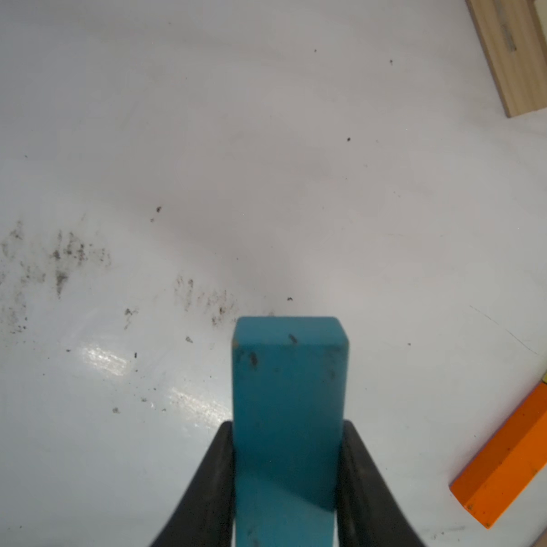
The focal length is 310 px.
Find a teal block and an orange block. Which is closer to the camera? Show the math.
Teal block: at (288, 352), depth ≈ 7.4 cm
Orange block: at (541, 426), depth ≈ 18.7 cm
Compare the depths: 7.4 < 18.7
Closer to the camera: teal block
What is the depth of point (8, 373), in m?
0.143
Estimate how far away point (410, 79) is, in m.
0.155
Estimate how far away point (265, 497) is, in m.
0.081
